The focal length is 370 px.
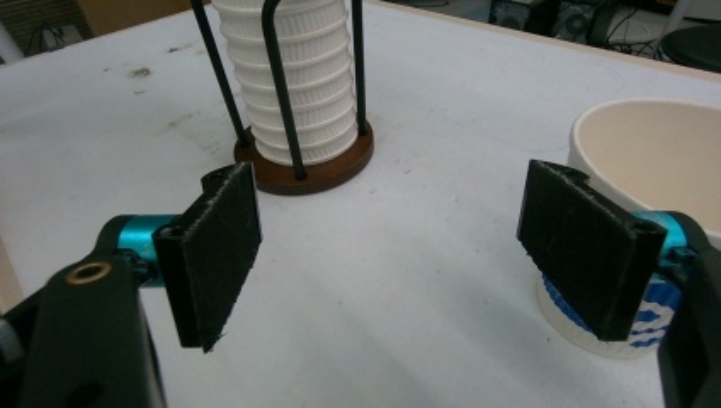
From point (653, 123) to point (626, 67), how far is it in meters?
0.274

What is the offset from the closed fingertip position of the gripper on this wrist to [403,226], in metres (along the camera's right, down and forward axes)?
(0.018, 0.008, 0.115)

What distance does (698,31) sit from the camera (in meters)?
0.931

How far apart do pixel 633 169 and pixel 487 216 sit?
8.3 centimetres

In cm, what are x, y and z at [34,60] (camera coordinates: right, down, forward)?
(-42.6, -18.7, 48.1)

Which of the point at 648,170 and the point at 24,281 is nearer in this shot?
the point at 648,170

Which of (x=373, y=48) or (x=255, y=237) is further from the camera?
(x=373, y=48)

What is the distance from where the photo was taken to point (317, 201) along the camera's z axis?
249mm

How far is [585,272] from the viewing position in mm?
82

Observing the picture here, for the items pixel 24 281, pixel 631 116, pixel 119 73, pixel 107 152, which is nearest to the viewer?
pixel 631 116

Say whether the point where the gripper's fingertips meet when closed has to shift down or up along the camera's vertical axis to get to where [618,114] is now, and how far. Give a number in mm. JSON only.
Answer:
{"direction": "up", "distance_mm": 43}

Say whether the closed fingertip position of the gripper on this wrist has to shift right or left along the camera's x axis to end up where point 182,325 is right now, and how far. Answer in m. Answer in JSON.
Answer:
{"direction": "left", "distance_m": 0.045}

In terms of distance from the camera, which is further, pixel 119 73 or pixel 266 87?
pixel 119 73

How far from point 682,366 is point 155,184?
298 mm

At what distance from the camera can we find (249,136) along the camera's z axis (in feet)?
0.950

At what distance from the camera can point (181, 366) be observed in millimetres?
172

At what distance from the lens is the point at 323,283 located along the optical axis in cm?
20.2

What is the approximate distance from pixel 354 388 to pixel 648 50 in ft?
7.285

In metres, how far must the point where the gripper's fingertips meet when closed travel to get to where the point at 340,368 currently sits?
0.090

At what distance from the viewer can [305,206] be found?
0.807 feet

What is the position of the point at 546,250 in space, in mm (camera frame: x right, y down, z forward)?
(49, 13, 98)

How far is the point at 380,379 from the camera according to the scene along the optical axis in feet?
0.534

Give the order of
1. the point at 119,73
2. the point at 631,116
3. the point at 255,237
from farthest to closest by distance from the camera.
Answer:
the point at 119,73
the point at 631,116
the point at 255,237

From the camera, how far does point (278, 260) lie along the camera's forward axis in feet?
0.704

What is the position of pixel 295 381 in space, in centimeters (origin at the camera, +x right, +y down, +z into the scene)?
(-2.9, 8.0, 16.5)

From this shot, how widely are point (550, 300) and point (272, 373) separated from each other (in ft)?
0.433

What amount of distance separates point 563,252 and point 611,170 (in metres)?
0.096
